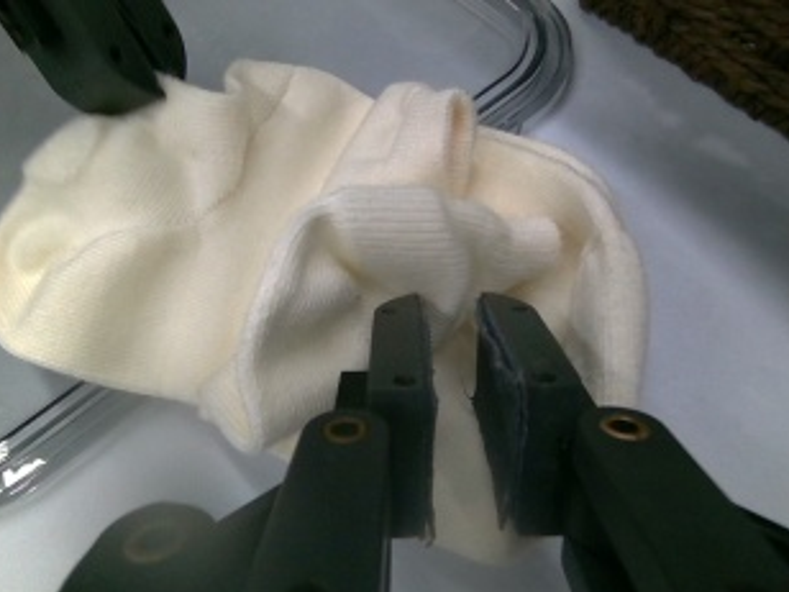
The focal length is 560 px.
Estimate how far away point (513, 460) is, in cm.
7.0
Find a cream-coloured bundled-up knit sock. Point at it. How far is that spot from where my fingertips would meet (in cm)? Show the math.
Where the fingertips would meet: at (445, 339), depth ~ 11.2 cm
Cream-coloured bundled-up knit sock: at (216, 226), depth ~ 10.5 cm
Ahead = object depth - fingertip depth = 10.5 - 11.2 = -0.7 cm
Right of the fingertips ~ -4.4 cm
Down from the fingertips ~ -2.2 cm
Straight-line distance = sqrt(ahead**2 + right**2 + down**2) = sqrt((-0.7)**2 + (-4.4)**2 + (-2.2)**2) = 5.0 cm
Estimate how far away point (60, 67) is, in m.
0.109
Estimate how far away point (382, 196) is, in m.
0.088
